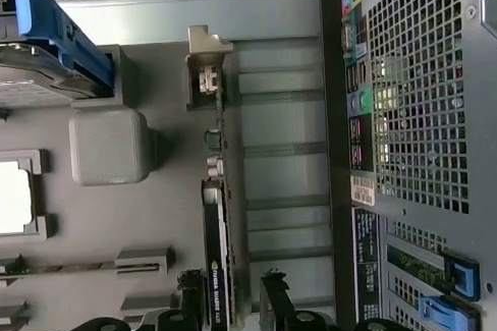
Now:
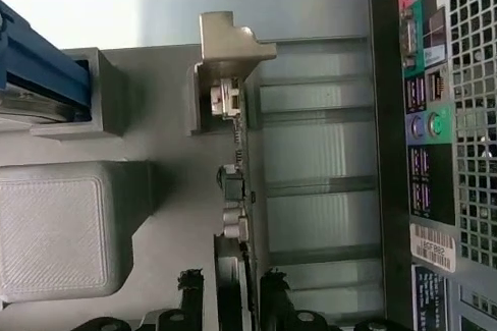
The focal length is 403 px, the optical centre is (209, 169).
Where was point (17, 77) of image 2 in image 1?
[77, 64]
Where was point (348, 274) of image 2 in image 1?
[305, 217]
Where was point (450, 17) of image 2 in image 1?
[369, 23]
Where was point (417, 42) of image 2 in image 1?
[352, 40]
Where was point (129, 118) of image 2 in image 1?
[140, 97]
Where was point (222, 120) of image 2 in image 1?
[207, 96]
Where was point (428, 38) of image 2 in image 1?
[358, 37]
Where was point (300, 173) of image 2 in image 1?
[270, 140]
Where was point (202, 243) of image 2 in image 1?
[194, 192]
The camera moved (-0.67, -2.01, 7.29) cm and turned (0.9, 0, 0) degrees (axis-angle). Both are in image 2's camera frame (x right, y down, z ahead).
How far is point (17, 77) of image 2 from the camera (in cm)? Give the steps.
In image 1: (77, 64)
Lens distortion: small
Without the rotation = (77, 64) rotated by (-0.9, 0, 0) degrees = (78, 71)
Disparity in x = 78 - 17 = 61 px
Pixels from centre = 78 - 209 = -131 px
Depth = (focal length · move right - pixels from centre · move ahead) / disparity = (403 · (-0.67) - (-131) · 7.29) / 61 = (-270.01 - (-954.99)) / 61 = 684.98 / 61 = 11.2 cm
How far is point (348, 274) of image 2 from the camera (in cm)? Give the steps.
In image 1: (305, 217)
Lens distortion: small
Without the rotation = (305, 217) rotated by (-0.9, 0, 0) degrees = (305, 223)
Disparity in y = 223 - 274 = -51 px
Pixels from centre = 223 - 169 = 54 px
Depth = (focal length · move down - pixels from centre · move ahead) / disparity = (403 · (-2.01) - 54 · 7.29) / (-51) = (-810.03 - 393.66) / (-51) = -1203.69 / (-51) = 23.6 cm
